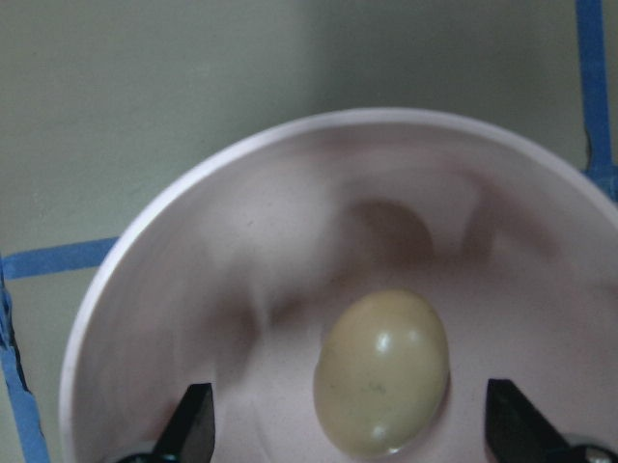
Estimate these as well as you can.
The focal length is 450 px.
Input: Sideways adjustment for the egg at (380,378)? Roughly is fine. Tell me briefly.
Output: To be in line with the egg at (380,378), the fingertips should slide 9 mm right.
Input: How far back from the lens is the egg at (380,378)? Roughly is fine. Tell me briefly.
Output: Looking through the camera, the egg at (380,378) is about 136 mm away.
